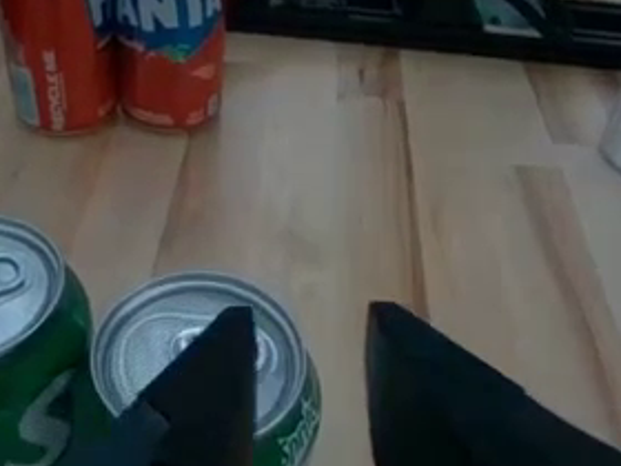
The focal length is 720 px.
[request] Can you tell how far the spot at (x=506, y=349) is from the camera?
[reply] approx. 35.9 cm
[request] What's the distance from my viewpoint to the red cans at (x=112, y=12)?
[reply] approx. 39.9 cm
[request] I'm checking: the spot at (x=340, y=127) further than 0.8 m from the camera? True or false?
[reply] false
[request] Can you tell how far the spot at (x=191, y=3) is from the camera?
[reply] approx. 38.7 cm
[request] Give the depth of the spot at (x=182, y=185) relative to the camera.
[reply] approx. 41.6 cm
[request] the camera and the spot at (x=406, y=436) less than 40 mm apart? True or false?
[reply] false
